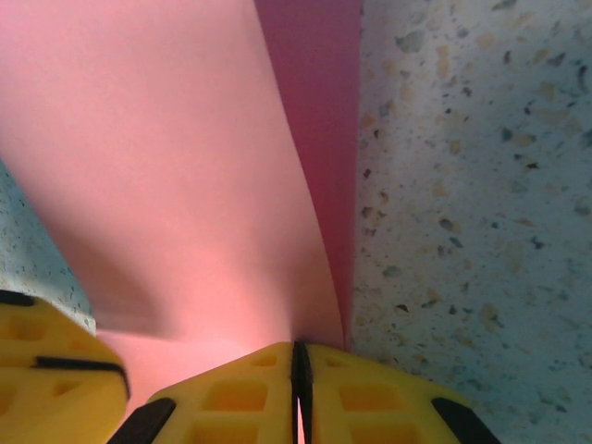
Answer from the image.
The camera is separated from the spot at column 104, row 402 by 0.092 m.
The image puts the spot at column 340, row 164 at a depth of 0.074 m.
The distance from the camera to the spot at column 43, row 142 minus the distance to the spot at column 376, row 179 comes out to 0.052 m.
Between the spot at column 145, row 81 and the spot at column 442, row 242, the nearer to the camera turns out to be the spot at column 442, row 242.
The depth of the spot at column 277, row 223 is 0.085 m.
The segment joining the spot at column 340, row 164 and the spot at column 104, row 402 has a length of 0.084 m.
